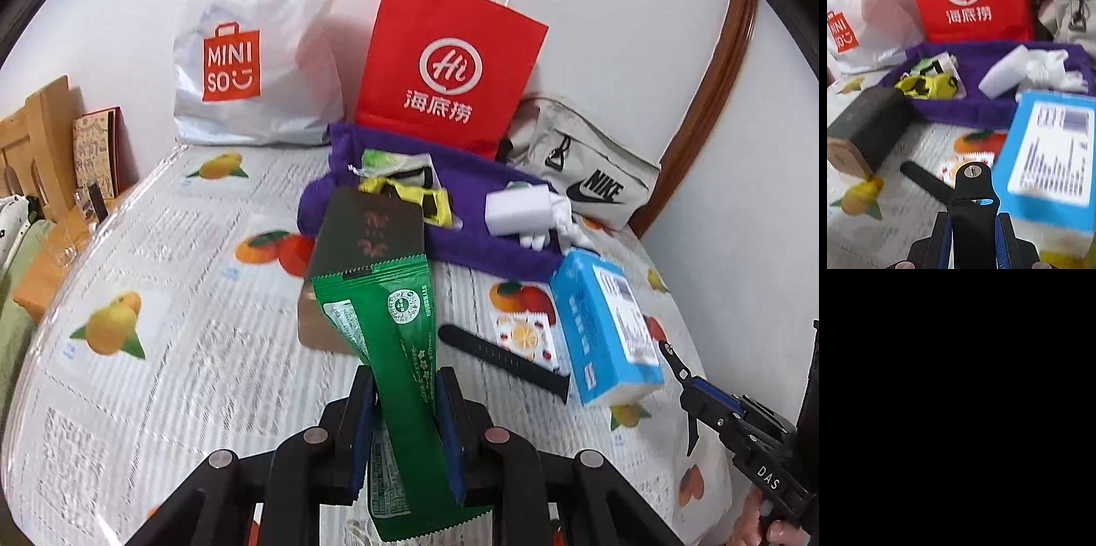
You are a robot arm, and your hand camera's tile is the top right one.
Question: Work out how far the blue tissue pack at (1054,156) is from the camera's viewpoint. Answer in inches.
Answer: 8 in

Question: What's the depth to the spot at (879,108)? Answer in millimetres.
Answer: 318 mm

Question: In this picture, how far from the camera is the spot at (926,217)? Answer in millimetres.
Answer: 250 mm

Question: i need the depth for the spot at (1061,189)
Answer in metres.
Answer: 0.18 m

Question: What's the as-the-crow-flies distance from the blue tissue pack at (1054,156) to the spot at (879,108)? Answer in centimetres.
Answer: 23 cm

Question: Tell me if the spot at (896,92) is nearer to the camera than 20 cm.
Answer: no

